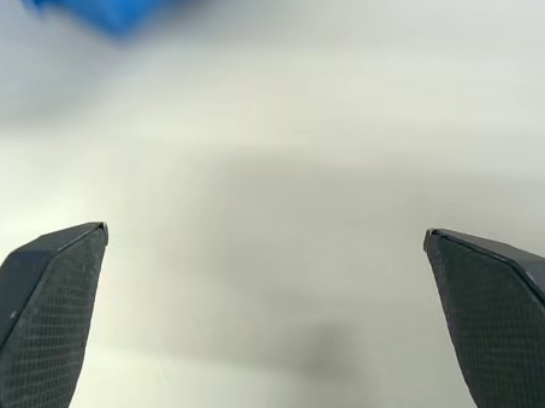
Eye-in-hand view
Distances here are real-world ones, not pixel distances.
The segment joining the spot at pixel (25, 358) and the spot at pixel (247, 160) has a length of ten centimetres.
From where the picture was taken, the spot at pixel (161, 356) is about eleven centimetres away.
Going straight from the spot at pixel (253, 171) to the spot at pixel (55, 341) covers nine centimetres.
